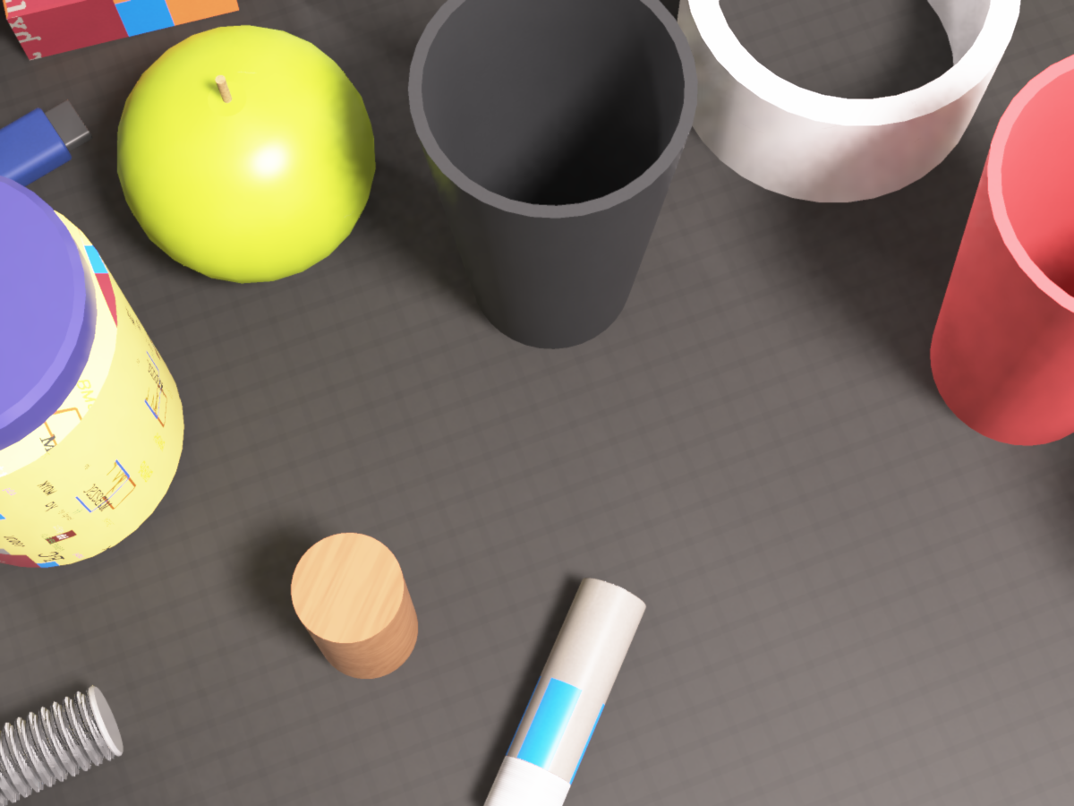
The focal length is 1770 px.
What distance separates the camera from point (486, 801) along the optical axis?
44.9 centimetres

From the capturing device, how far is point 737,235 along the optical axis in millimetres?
510

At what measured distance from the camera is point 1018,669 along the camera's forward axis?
0.470 metres

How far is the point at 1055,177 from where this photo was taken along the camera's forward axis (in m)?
0.448

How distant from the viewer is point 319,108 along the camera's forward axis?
46.0 centimetres

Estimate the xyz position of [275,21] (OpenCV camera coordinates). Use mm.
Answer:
(-79, -115, 533)

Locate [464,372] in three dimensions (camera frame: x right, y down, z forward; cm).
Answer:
(-2.0, -0.9, 49.7)

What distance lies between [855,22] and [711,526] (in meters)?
0.163

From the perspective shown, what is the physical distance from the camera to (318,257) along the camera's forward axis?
1.576ft

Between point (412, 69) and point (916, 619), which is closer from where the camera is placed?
point (412, 69)

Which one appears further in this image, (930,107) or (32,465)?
(930,107)

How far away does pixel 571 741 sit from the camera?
448mm

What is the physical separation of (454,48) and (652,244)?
0.112 meters

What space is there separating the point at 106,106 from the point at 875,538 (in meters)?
0.257

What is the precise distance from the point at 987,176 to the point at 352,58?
214 mm

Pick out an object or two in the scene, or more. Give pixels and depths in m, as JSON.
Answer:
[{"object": "cylinder", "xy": [355, 604], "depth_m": 0.425}]

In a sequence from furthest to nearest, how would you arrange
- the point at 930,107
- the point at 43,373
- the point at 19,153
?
the point at 19,153
the point at 930,107
the point at 43,373

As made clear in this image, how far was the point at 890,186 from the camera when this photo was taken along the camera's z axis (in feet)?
1.672
